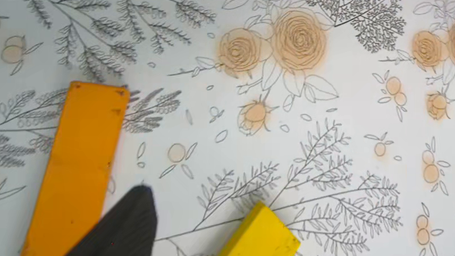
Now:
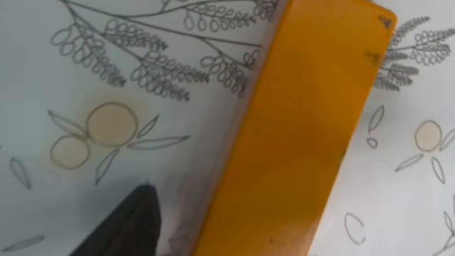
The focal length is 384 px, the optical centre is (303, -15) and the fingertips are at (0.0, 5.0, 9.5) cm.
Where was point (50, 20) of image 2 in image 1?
out of view
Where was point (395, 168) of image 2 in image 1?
[158, 176]
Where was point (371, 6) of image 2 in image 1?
[111, 87]
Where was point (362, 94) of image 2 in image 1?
[115, 134]
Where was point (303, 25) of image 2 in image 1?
[73, 106]
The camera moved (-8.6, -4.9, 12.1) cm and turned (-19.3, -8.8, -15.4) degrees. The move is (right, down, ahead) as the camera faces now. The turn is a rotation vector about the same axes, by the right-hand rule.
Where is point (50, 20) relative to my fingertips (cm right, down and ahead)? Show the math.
Same point in image 1: out of view, so can't triangulate
Depth by eye ≈ 8.9 cm
Right of the camera = (x - centre x) * depth / focal length = (50 - 303) * 8.9 / 384 = -5.9 cm
Down from the camera = (y - centre y) * depth / focal length = (20 - (-15)) * 8.9 / 384 = 0.8 cm
Offset = (right, down, depth) - fingertips = (-5.9, 0.8, 8.9) - (0.0, 5.0, 9.5) = (-5.9, -4.2, -0.6) cm
Would closing now pinch that exact spot? no
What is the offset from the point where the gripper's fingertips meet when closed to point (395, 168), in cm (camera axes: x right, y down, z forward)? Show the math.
Same point in image 1: (158, 176)
Lens distortion: small
With the camera's turn undone = (158, 176) rotated by (19.3, 8.8, 15.4) degrees = (208, -2)
Shift in x = 208 - 395 = -187 px
Pixels from centre = 208 - 303 = -95 px
Depth = (focal length * move right - pixels from centre * move ahead) / shift = (384 * (-8.6) - (-95) * 12.1) / (-187) = (-3302.4 - (-1149.5)) / (-187) = -2152.9 / (-187) = 11.5 cm
Right of the camera ≈ 2.8 cm
Down from the camera ≈ 5.1 cm
Offset = (right, down, depth) - fingertips = (2.8, 5.1, 11.5) - (0.0, 5.0, 9.5) = (2.8, 0.1, 2.0) cm
Would closing now pinch that exact spot? no
